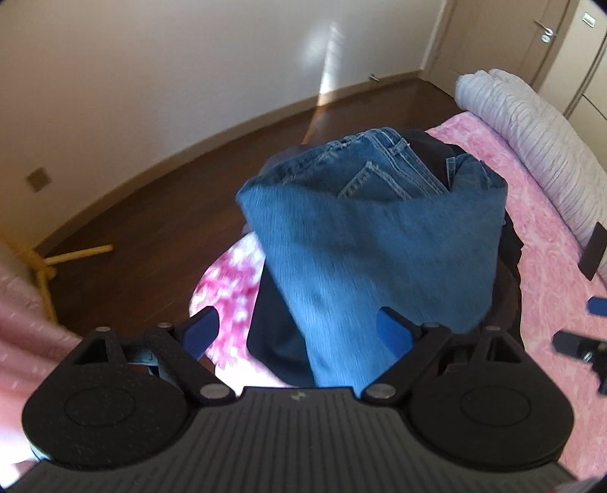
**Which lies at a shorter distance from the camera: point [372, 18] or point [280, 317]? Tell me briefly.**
Point [280, 317], it seems.

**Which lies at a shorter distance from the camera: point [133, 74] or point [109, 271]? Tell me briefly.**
Point [133, 74], it seems.

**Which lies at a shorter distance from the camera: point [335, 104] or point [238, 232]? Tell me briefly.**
Point [238, 232], it seems.

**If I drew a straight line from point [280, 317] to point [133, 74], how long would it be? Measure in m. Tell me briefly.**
Close to 0.959 m.

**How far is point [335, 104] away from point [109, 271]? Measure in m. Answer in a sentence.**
I get 1.495 m.

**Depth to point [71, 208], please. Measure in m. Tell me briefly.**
0.888 m, roughly.

